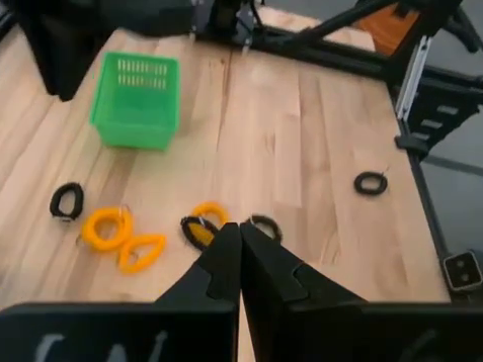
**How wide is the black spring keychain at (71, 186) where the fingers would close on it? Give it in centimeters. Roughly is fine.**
4

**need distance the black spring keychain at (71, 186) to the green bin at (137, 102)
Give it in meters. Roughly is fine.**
0.18

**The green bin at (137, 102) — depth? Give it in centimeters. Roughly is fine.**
52

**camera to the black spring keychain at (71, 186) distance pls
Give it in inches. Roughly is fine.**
16

